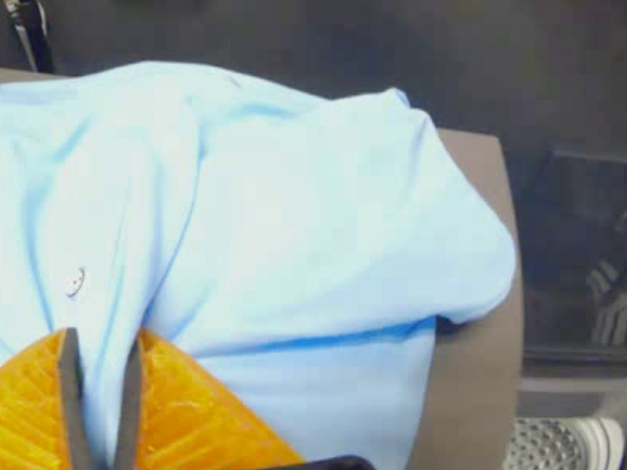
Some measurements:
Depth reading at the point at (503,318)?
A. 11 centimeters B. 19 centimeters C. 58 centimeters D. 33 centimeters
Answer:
B
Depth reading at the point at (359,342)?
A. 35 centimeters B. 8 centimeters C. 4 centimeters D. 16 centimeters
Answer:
D
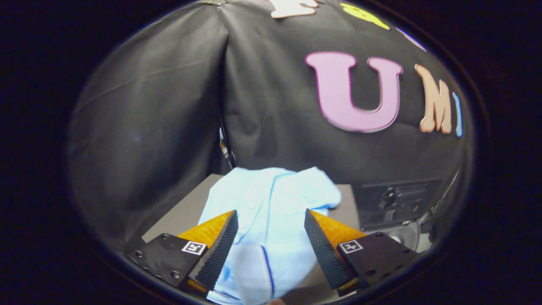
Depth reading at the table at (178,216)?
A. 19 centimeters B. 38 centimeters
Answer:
A
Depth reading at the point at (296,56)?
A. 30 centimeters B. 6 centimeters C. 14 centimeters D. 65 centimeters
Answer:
A
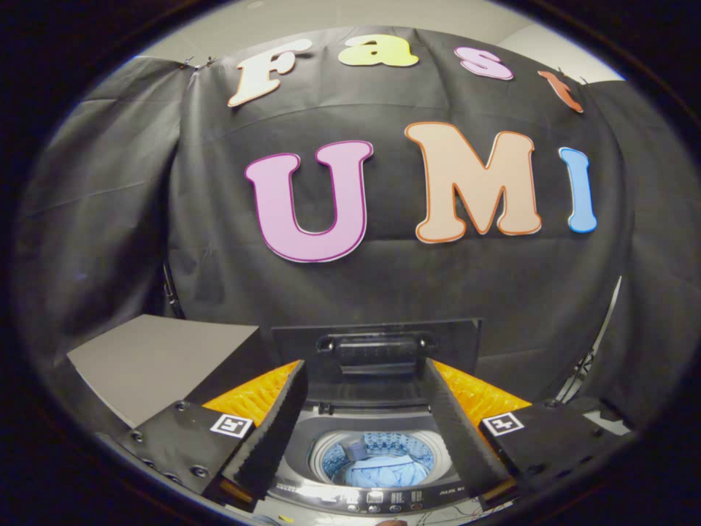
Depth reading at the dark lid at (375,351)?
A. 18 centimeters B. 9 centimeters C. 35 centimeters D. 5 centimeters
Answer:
C
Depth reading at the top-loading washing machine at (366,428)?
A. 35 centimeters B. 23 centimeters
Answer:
A
